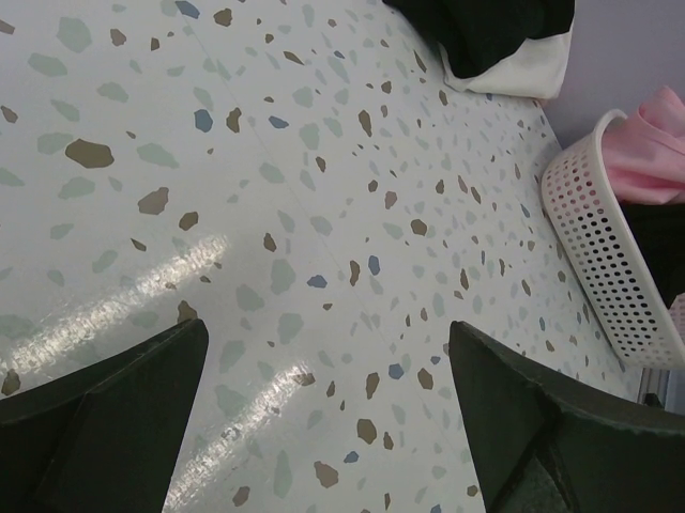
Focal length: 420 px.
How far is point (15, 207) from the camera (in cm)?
18.9
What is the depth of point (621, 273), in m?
0.496
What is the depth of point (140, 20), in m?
0.251
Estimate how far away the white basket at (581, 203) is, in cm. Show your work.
True span ≈ 30.8 cm
Opposite edges: (578, 141), (653, 367)
Span in the image = √((653 − 578)² + (367 − 141)²) = 238 px
Distance = focal length × true span / span in the image = 420 × 30.8 / 238 = 54.4 cm
